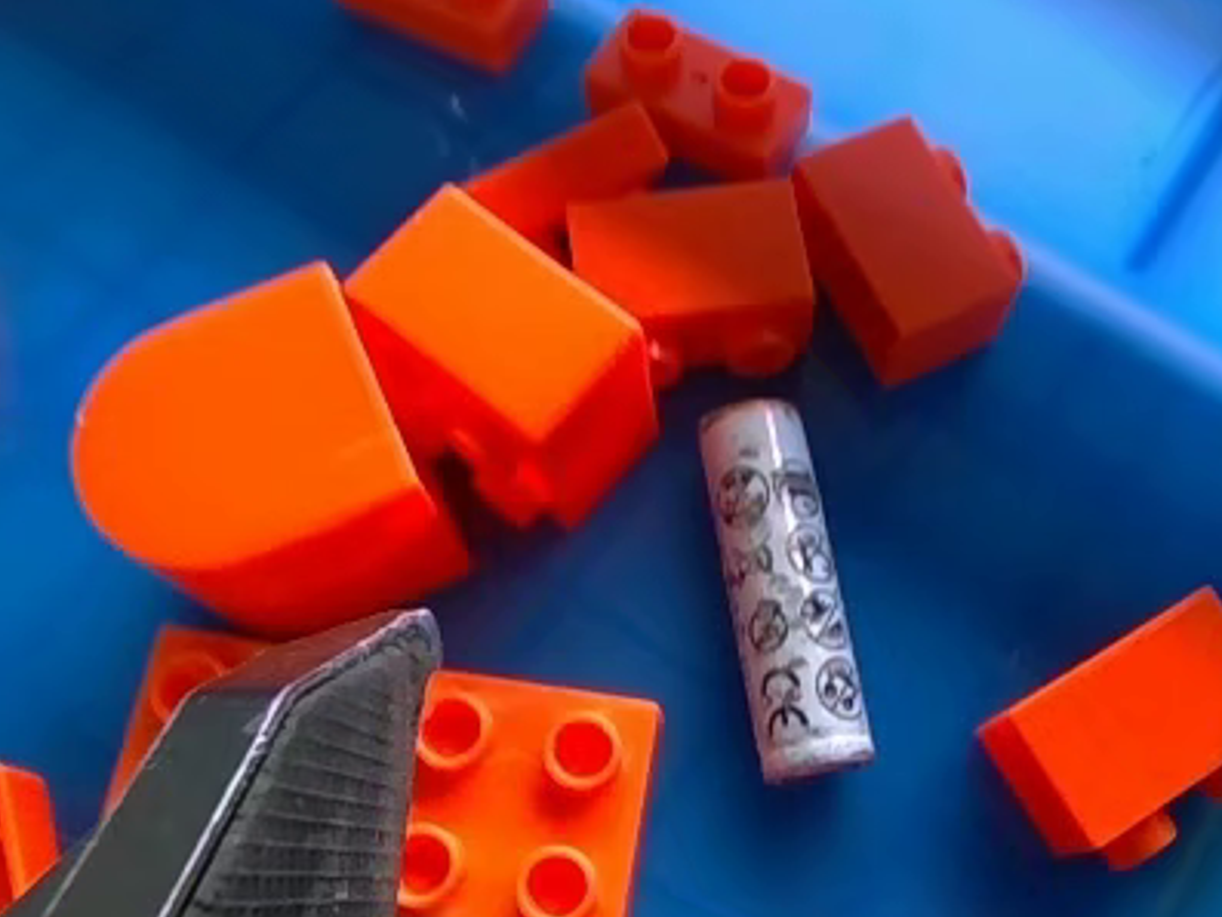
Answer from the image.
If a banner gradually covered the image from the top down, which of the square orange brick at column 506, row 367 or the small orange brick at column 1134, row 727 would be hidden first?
the square orange brick
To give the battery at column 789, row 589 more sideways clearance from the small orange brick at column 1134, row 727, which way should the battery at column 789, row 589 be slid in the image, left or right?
left
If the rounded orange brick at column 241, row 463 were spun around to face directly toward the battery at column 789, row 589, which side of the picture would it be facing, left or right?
right
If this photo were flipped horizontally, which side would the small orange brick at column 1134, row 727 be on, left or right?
left
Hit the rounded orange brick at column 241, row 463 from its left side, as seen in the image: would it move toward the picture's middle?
yes
